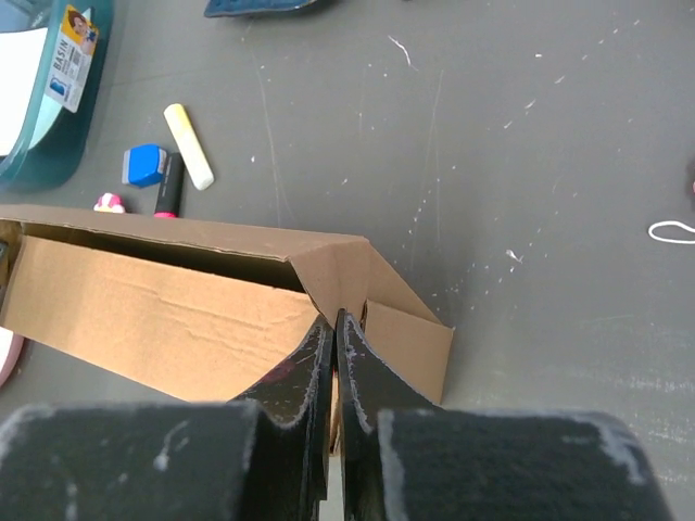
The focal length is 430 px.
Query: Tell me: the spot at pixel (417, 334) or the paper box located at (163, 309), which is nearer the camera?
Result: paper box located at (163, 309)
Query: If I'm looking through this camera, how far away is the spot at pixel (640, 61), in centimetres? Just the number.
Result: 31
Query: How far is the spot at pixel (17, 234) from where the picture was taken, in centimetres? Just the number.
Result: 27
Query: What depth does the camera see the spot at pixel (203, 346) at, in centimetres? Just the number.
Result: 19
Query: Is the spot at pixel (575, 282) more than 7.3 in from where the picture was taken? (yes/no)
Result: yes
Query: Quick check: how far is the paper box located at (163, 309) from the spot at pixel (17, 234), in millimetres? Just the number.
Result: 144
